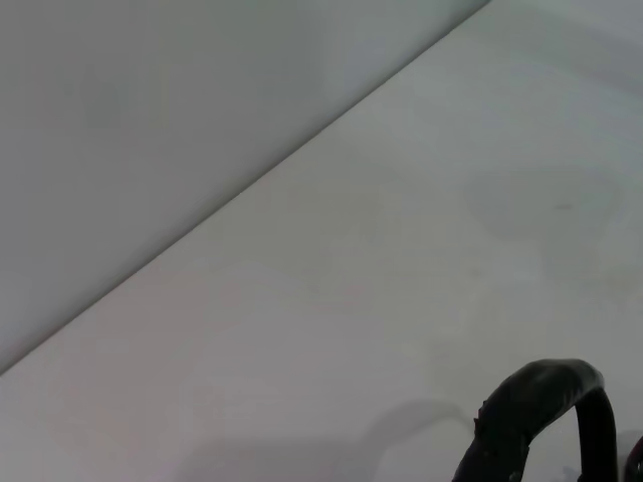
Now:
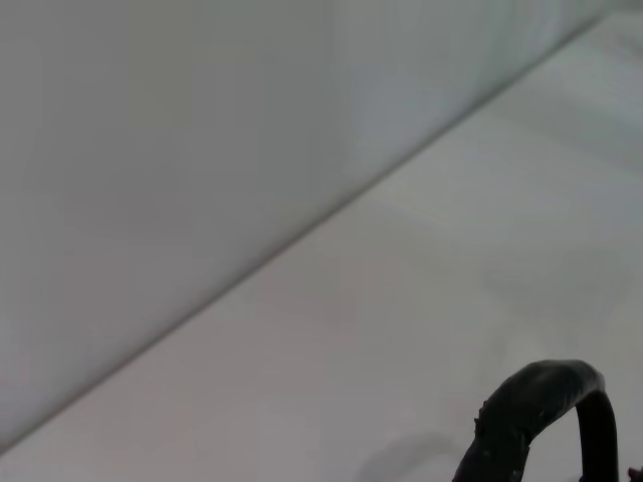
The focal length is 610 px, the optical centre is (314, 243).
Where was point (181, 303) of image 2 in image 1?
[147, 243]
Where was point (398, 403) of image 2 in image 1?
[370, 334]
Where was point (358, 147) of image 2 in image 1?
[325, 72]
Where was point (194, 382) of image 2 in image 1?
[164, 322]
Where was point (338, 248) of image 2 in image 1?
[308, 180]
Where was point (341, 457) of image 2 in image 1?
[314, 389]
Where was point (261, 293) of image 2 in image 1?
[230, 230]
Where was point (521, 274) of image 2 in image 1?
[494, 200]
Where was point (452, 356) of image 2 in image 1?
[424, 286]
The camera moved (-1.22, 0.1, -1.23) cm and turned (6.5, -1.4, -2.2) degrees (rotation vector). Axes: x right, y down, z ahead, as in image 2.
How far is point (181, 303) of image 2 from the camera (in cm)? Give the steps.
Match in image 1: (147, 243)
Lens distortion: small
Without the rotation = (147, 243) rotated by (-6.5, 1.4, 2.2) degrees = (161, 306)
Disparity in x = 161 − 181 = -20 px
Pixels from centre = 161 − 314 = -153 px
Depth = (focal length × move right − pixels from centre × move ahead) / disparity = (610 × (-1.22) − (-153) × (-1.23)) / (-20) = (-744.2 − 188.19) / (-20) = -932.39 / (-20) = 46.6 cm
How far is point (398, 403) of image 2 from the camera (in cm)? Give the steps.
Match in image 1: (370, 334)
Lens distortion: small
Without the rotation = (370, 334) rotated by (-6.5, 1.4, 2.2) degrees = (382, 409)
Disparity in x = 382 − 398 = -16 px
Pixels from centre = 382 − 314 = 68 px
Depth = (focal length × move right − pixels from centre × move ahead) / disparity = (610 × (-1.22) − 68 × (-1.23)) / (-16) = (-744.2 − (-83.64)) / (-16) = -660.56 / (-16) = 41.3 cm
